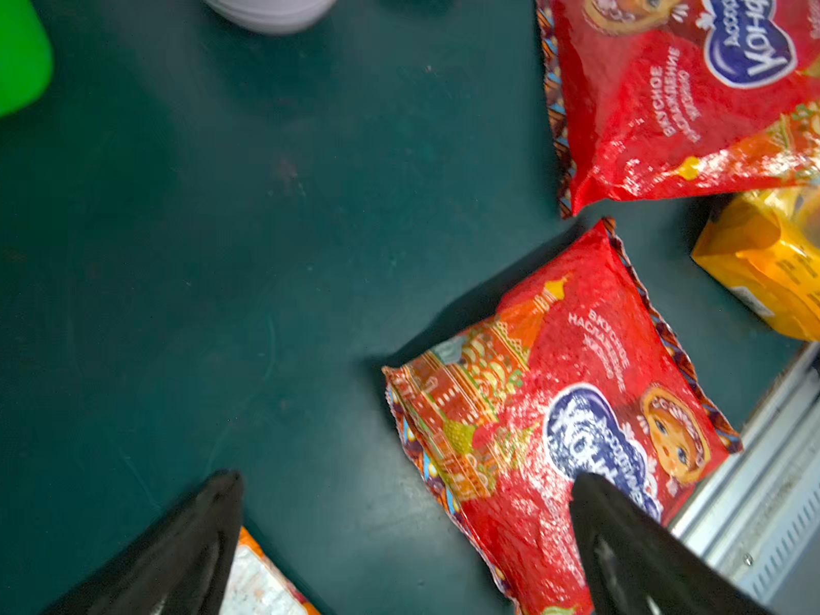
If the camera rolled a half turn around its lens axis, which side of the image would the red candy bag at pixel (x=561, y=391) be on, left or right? left
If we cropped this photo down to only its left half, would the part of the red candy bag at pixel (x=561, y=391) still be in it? no
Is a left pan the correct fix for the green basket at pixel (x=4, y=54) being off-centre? yes
